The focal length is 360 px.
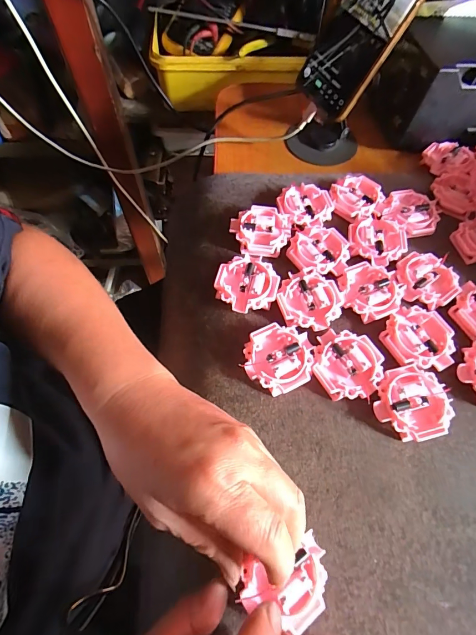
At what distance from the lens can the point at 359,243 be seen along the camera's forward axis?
1.069 feet

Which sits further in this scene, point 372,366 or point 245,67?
point 245,67

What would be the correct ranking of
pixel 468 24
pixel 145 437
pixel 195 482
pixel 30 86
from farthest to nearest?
pixel 30 86
pixel 468 24
pixel 145 437
pixel 195 482

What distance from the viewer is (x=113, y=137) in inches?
20.82

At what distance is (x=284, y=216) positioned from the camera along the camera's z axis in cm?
33.8

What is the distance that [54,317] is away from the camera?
25.4 cm

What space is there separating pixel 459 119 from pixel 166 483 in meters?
0.454

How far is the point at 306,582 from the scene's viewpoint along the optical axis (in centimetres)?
20.6

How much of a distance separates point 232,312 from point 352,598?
0.208m

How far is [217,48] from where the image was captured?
0.503 m

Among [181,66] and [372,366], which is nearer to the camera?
[372,366]

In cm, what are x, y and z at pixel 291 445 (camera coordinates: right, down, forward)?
(3.9, 9.2, 25.6)

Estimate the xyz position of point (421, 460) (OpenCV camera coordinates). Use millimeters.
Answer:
(131, 102, 254)

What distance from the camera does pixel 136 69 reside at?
0.512 meters

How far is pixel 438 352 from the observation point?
10.96 inches

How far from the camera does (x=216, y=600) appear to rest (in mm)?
197

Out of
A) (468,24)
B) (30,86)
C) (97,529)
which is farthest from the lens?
(30,86)

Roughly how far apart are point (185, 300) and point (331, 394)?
0.148 m

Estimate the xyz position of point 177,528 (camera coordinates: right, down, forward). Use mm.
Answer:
(-33, 114, 193)

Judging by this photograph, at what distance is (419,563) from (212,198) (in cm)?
34.2

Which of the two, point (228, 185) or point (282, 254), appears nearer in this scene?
point (282, 254)

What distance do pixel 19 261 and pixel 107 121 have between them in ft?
1.099

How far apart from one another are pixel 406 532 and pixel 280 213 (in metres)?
0.270
